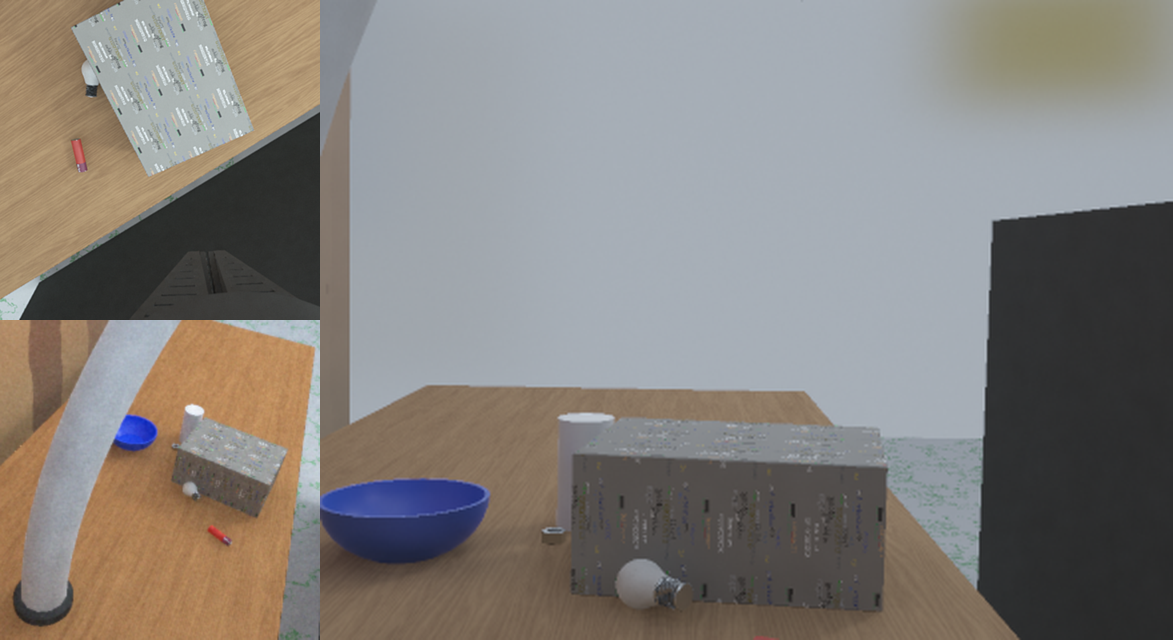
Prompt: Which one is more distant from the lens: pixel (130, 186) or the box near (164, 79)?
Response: Pixel (130, 186).

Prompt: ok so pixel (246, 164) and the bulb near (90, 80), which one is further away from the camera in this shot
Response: Pixel (246, 164).

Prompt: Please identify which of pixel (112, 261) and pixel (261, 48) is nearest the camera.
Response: Pixel (261, 48).

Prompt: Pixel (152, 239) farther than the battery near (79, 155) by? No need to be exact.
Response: 634 millimeters.

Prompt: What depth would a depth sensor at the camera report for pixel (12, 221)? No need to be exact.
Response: 551 millimeters.

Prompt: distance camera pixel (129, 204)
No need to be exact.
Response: 539 millimeters.

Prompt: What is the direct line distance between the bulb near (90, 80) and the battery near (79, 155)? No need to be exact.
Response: 113 millimeters.

